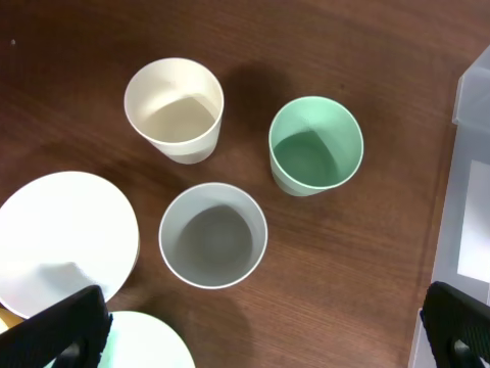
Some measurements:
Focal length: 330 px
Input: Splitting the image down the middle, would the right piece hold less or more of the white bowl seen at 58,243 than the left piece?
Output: less
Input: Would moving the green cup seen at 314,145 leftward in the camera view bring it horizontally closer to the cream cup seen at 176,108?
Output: yes
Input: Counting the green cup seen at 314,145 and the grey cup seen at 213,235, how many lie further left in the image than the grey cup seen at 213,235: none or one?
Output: none
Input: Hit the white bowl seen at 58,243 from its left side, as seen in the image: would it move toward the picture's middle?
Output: yes
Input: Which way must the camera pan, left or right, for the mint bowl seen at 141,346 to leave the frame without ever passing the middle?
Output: right
